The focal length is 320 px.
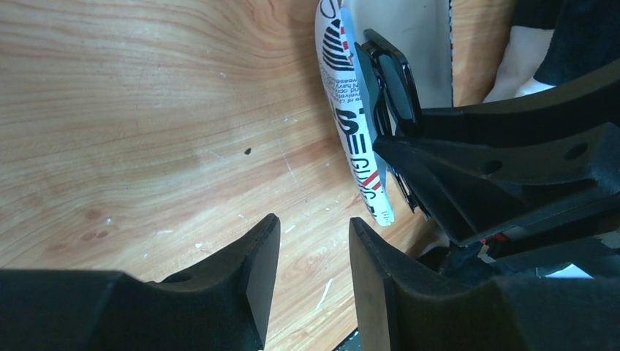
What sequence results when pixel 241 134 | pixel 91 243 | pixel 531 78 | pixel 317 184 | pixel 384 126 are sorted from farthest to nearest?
pixel 531 78 > pixel 317 184 > pixel 384 126 > pixel 241 134 > pixel 91 243

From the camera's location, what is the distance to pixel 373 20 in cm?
18.5

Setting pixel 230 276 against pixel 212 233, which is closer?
pixel 230 276

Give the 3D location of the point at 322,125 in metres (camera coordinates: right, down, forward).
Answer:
(0.004, -0.036, 0.213)

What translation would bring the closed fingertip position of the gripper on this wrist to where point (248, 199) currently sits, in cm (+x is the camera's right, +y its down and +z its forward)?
(-4.1, -0.5, 4.4)

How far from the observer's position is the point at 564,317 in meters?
0.031

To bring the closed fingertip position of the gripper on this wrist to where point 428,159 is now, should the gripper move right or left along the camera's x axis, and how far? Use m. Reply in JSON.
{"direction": "right", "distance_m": 0.061}

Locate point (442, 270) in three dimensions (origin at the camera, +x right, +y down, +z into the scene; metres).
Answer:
(0.146, 0.105, 0.360)

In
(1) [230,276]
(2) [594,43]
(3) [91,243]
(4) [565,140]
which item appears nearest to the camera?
(1) [230,276]

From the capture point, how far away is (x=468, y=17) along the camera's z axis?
11.50 inches

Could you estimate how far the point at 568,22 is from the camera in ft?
0.900

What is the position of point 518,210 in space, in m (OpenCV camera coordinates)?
(0.090, 0.014, 0.140)

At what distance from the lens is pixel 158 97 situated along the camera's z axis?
0.137 metres

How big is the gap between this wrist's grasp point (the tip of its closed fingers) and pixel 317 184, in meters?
0.086

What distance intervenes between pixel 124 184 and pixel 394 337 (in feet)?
0.430

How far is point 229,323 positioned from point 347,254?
0.824 ft

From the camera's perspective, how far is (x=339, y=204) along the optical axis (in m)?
0.263

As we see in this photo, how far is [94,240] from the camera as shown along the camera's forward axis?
14.1 centimetres

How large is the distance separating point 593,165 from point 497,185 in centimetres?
4.1

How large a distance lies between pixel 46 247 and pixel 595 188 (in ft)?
0.672

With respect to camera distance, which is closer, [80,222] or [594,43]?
[80,222]

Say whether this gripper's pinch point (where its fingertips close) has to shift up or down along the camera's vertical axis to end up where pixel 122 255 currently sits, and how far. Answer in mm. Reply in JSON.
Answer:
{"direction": "down", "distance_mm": 19}

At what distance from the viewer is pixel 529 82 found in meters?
0.305

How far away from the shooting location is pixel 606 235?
4.23 inches

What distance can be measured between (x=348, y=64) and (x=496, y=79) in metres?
0.324

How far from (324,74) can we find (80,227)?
128mm
